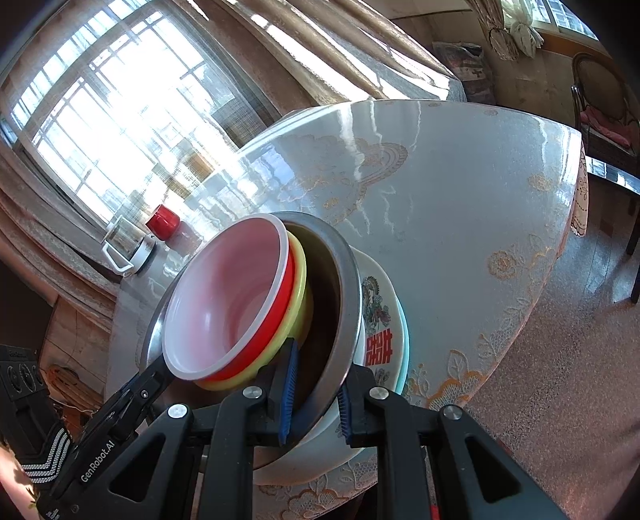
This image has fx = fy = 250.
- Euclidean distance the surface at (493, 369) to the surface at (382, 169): 26.6 centimeters
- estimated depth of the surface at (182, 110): 80.8 centimeters
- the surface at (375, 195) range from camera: 26.7 centimeters
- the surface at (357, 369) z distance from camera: 9.3 centimeters
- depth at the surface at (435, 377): 13.8 centimeters
